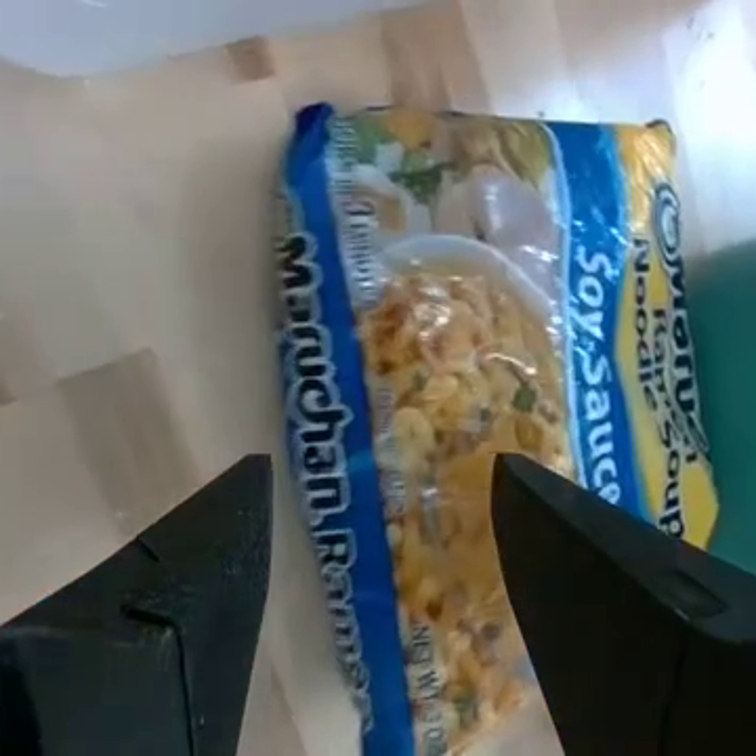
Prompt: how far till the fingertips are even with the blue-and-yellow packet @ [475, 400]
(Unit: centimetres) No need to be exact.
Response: 2 cm

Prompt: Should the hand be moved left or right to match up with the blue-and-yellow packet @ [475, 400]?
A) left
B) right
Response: B

